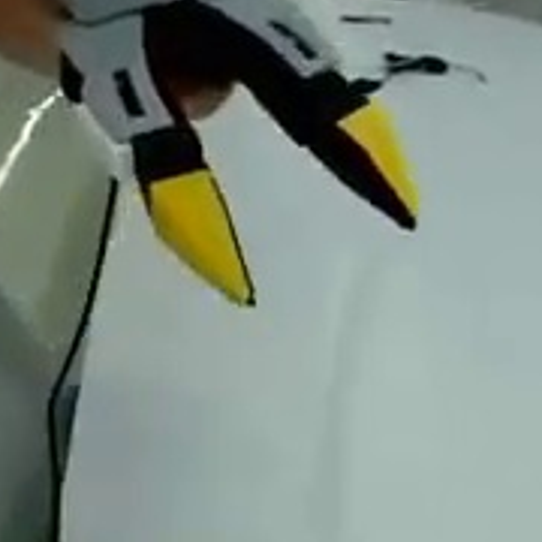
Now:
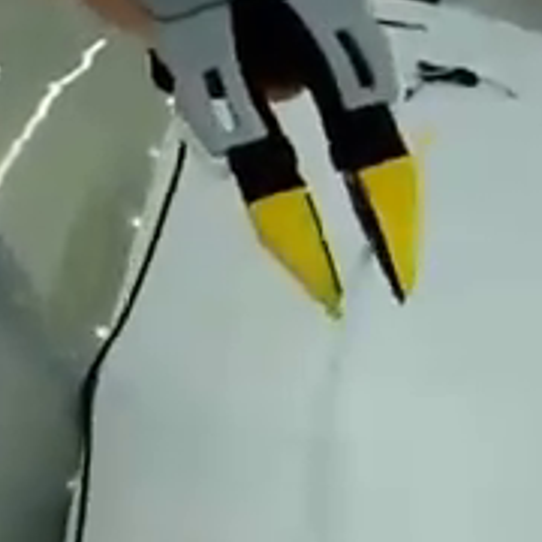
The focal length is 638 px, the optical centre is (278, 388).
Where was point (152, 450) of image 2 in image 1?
[138, 458]
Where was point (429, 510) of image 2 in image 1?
[426, 497]
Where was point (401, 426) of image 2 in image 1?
[392, 414]
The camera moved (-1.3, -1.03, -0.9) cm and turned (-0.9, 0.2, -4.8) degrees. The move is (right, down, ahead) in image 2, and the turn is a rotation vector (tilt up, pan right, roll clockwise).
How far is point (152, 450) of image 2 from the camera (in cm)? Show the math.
In image 1: (138, 458)
Lens distortion: small
Without the rotation = (138, 458) rotated by (0.9, -0.2, 4.8) degrees = (131, 436)
Parallax in x = 131 - 152 = -21 px
Pixels from centre = 131 - 278 = -147 px
Depth = (focal length · move right - pixels from centre · move ahead) / parallax = (638 · (-1.3) - (-147) · (-0.9)) / (-21) = (-829.4 - 132.3) / (-21) = -961.7 / (-21) = 45.8 cm
